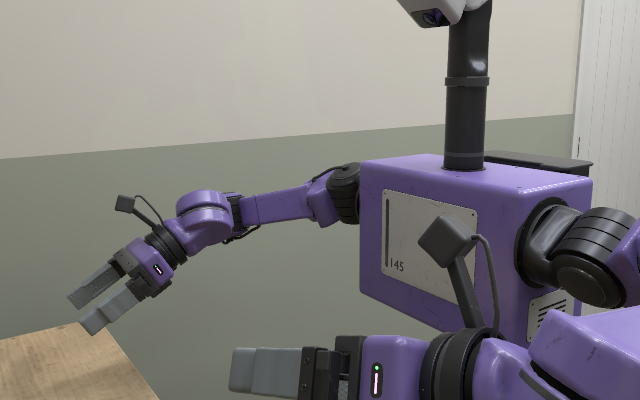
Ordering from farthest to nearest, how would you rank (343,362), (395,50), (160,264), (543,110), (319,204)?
(543,110) → (395,50) → (319,204) → (160,264) → (343,362)

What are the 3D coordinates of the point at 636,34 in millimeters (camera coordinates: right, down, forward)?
(1489, -778, 2683)

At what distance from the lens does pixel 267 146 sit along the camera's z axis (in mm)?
1662

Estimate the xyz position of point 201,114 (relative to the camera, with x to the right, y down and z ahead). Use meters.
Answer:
(-0.318, -0.229, 1.530)

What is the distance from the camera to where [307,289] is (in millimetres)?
1834

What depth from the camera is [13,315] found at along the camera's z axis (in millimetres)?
1351

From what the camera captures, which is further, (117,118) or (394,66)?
(394,66)

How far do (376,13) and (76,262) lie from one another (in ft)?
3.77

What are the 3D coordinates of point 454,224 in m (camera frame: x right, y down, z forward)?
(0.079, 0.014, 0.336)

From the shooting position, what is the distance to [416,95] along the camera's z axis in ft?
6.42

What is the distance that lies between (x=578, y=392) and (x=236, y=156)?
1421 millimetres

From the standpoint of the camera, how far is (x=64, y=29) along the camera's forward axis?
1308mm

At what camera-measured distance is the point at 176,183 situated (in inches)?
59.99

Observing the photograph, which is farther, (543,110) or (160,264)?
(543,110)

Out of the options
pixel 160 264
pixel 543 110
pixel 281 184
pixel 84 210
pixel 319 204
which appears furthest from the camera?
pixel 543 110

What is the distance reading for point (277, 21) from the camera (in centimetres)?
161.1

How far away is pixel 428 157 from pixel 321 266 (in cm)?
90.5

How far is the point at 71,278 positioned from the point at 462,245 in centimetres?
129.9

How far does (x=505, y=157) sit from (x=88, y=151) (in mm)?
969

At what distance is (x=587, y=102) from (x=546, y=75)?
0.34 meters

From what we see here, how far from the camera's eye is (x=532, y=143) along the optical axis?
2.37 m

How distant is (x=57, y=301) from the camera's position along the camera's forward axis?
1402 millimetres
